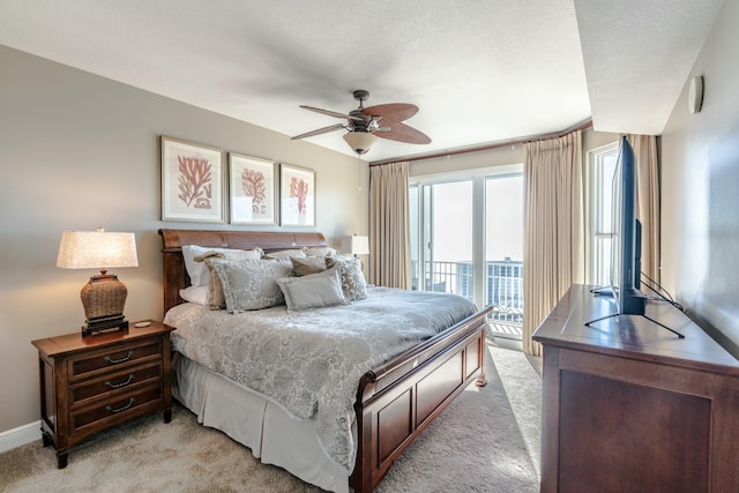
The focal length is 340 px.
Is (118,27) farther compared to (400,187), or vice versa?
(400,187)

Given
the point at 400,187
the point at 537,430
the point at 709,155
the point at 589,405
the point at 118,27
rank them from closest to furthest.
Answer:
the point at 589,405
the point at 709,155
the point at 118,27
the point at 537,430
the point at 400,187

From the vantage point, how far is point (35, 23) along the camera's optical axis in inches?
79.7

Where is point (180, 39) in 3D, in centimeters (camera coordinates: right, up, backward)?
(-120, 132, -217)

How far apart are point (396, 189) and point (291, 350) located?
12.0ft

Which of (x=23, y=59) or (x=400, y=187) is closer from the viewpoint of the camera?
(x=23, y=59)

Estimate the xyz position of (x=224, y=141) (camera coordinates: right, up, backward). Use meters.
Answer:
(-1.49, 1.08, -3.50)

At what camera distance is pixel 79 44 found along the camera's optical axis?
7.32 ft

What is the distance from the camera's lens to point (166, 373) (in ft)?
8.38

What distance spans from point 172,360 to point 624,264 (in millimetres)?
3184

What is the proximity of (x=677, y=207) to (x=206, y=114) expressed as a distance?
3874 millimetres

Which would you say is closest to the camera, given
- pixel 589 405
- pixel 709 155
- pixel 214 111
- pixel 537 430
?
pixel 589 405

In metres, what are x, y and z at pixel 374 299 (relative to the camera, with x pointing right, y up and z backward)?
(0.05, -0.48, -3.08)

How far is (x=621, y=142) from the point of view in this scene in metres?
1.51

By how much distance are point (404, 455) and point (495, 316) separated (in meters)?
3.17

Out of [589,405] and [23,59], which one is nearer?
[589,405]

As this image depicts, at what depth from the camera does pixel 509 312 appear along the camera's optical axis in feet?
15.6

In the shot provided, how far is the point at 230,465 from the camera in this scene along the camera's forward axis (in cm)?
206

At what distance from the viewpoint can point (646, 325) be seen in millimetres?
1405

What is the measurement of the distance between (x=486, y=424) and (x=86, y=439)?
9.20 ft

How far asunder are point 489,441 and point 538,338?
144cm

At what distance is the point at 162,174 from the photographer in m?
3.03

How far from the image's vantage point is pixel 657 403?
1.06m
